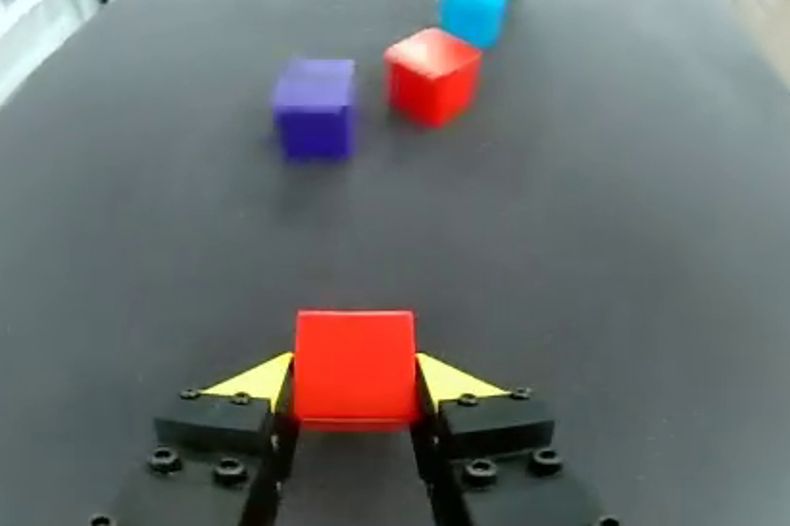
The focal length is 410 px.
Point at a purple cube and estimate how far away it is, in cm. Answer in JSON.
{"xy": [316, 91], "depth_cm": 15.8}
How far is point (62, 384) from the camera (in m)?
0.12
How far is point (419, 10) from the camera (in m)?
0.24
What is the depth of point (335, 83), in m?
0.16
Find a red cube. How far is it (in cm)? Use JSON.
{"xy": [431, 64], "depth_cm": 16.5}
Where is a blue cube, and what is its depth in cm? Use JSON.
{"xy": [469, 14], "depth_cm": 20.3}
